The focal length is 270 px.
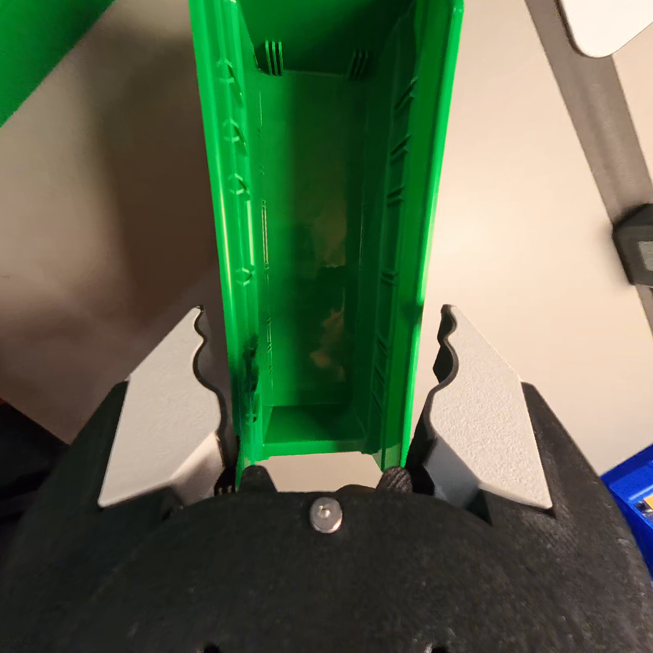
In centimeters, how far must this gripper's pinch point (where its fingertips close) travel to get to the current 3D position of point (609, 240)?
31.9

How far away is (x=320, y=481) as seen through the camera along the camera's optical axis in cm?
32.9

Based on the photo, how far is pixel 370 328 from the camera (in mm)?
196

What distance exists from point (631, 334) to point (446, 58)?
376 millimetres

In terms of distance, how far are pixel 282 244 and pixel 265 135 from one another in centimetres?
6.9

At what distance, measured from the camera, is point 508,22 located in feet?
0.701

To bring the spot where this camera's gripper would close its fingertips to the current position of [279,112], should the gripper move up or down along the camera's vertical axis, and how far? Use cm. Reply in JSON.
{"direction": "up", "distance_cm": 12.4}

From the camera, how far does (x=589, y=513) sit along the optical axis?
0.056 metres

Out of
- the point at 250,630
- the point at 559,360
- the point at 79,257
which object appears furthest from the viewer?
the point at 559,360

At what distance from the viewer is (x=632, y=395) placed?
1.101 ft

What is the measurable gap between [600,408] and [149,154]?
547 millimetres

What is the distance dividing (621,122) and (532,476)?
1.161 feet

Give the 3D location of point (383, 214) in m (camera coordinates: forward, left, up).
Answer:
(0.171, -0.036, 0.070)

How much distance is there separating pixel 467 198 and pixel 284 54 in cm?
18.2

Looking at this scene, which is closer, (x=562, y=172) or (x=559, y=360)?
(x=562, y=172)

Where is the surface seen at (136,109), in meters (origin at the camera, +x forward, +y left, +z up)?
(0.207, 0.144, 0.164)

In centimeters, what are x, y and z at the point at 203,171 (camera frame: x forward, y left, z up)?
(22.3, 10.0, 12.7)

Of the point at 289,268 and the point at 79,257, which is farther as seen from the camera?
the point at 79,257

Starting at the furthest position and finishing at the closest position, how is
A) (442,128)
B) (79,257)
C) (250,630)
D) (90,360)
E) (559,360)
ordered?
(559,360) > (90,360) > (79,257) > (442,128) > (250,630)

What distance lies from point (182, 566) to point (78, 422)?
1.088 feet

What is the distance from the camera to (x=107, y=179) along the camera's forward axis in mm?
219

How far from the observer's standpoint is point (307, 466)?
32.1cm

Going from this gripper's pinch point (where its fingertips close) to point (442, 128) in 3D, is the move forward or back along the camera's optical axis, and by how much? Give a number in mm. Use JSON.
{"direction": "back", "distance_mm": 35}

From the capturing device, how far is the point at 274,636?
38 millimetres

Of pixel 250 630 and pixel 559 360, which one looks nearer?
pixel 250 630

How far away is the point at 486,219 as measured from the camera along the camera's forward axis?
257mm

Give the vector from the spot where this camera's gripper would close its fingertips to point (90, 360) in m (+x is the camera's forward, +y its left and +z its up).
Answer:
(0.107, 0.223, -0.047)
